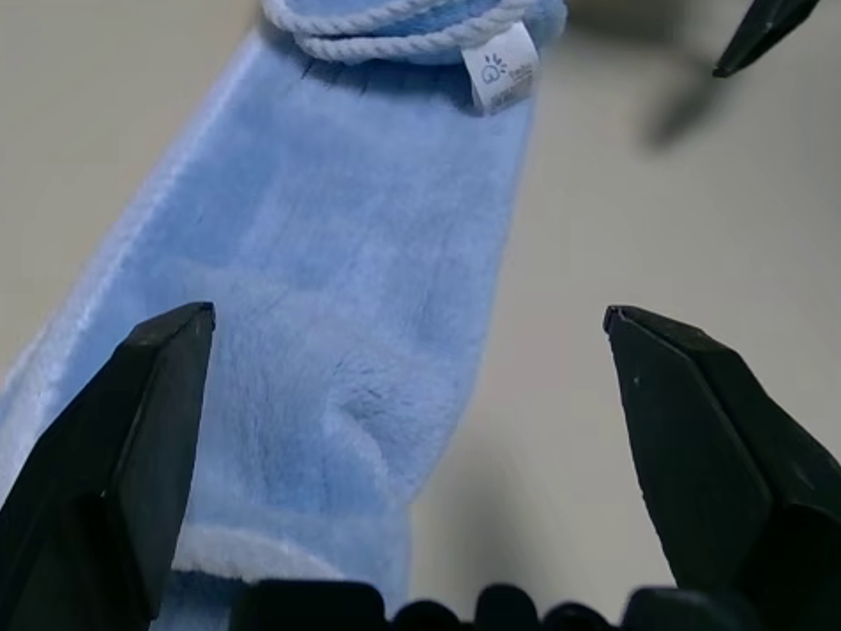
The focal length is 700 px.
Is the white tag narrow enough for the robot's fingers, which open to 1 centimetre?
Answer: No
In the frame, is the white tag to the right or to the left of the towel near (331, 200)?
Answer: Right
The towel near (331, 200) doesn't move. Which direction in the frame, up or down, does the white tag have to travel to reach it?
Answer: Down
